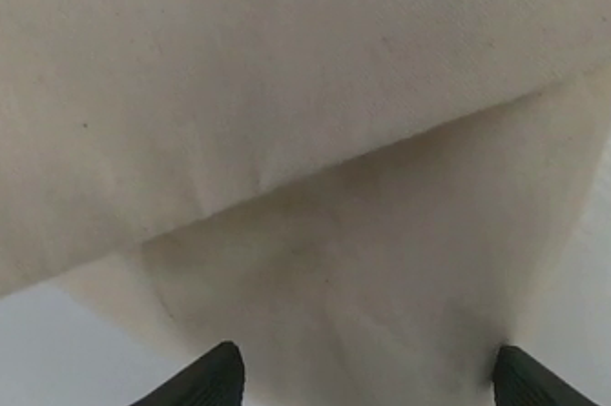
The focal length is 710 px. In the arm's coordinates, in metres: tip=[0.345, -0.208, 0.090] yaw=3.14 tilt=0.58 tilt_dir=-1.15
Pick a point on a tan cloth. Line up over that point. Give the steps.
Tan cloth: pixel (66, 48)
Going straight down, the gripper lands at: (390, 331)
Offset right in the image ~ -0.058 m
Offset up in the image ~ 0.064 m
Image right, in the arm's axes = (cos(yaw), sin(yaw)) = (cos(3.14), sin(3.14)) = (-1.000, 0.002)
Image up, in the arm's axes = (-sin(yaw), cos(yaw)) = (-0.002, -1.000)
Move = offset right * image right + offset up * image up = -0.058 * (-1.000, 0.002) + 0.064 * (-0.002, -1.000) = (0.058, -0.064) m
New position = tip + move = (0.345, -0.208) + (0.058, -0.064) = (0.403, -0.272) m
Length of the move = sqrt(0.058**2 + (-0.064)**2) = 0.086 m
Lined up to begin with (within 0.02 m)? 0.086 >= 0.02, so no
